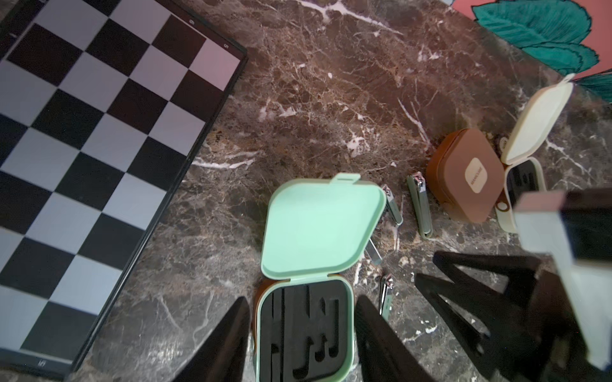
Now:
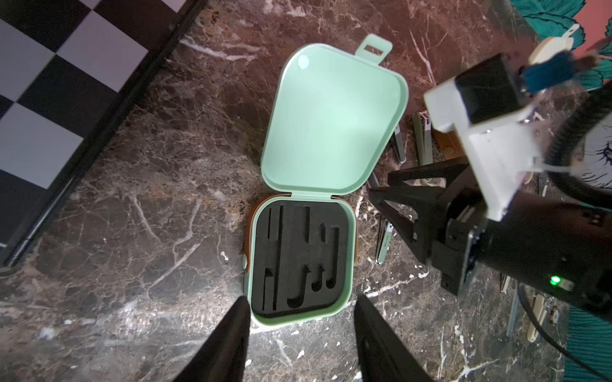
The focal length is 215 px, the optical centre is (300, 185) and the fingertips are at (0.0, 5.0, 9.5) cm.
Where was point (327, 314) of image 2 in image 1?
[333, 381]
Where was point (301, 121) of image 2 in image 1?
[291, 228]
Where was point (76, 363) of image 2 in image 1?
out of view
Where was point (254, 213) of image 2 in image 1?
[258, 300]
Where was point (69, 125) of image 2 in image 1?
[113, 262]
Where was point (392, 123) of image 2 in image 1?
[375, 217]
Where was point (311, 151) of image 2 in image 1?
[304, 245]
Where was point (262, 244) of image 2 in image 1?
[267, 325]
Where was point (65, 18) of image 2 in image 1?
[107, 184]
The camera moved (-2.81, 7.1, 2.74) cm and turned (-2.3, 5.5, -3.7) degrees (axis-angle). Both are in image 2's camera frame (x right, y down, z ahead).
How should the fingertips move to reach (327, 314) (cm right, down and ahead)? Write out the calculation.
In image 1: (333, 381)
Lens distortion: small
Corrected for the turn = (333, 381) rotated by (2.3, -5.5, 3.7) degrees = (299, 365)
Disparity in y = 365 − 314 = 51 px
Pixels from centre = 365 − 185 = 180 px
Depth = (focal length × move down − pixels from centre × move ahead) / disparity = (215 × 7.1 − 180 × 2.74) / 51 = (1526.5 − 493.2) / 51 = 1033.3 / 51 = 20.3 cm
Right of the camera ≈ 2.6 cm
Down from the camera ≈ 11.4 cm
From the fingertips = (right, down, depth) − fingertips = (2.6, 11.4, 20.3) − (0.0, 5.0, 9.5) = (2.6, 6.4, 10.8) cm
Is that point where the fingertips would close? no
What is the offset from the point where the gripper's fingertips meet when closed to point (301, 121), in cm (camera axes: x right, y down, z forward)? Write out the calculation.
In image 1: (291, 228)
Lens distortion: small
Corrected for the turn = (291, 228) rotated by (2.3, -5.5, 3.7) degrees = (268, 218)
Disparity in y = 218 − 121 = 97 px
Pixels from centre = 218 − 185 = 33 px
Depth = (focal length × move down − pixels from centre × move ahead) / disparity = (215 × 7.1 − 33 × 2.74) / 97 = (1526.5 − 90.42) / 97 = 1436.08 / 97 = 14.8 cm
Right of the camera ≈ 0.0 cm
Down from the camera ≈ -4.1 cm
From the fingertips = (right, down, depth) − fingertips = (0.0, -4.1, 14.8) − (0.0, 5.0, 9.5) = (0.0, -9.1, 5.3) cm
Is that point where the fingertips would close? no
